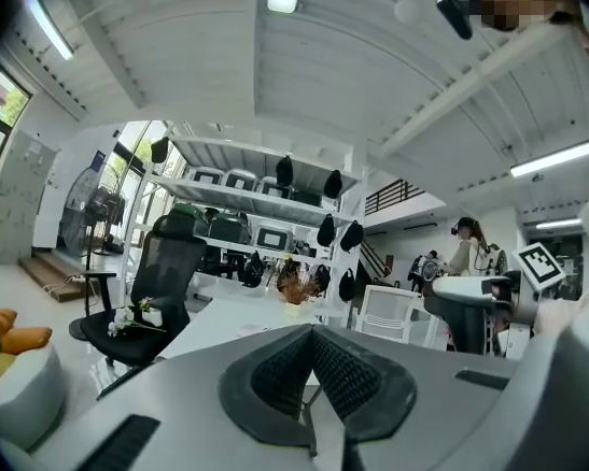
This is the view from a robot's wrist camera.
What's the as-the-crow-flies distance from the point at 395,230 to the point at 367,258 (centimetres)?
143.3
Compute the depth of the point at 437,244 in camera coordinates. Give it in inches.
139.7
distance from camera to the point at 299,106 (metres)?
1.850
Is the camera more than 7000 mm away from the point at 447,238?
No
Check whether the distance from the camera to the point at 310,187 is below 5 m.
Yes
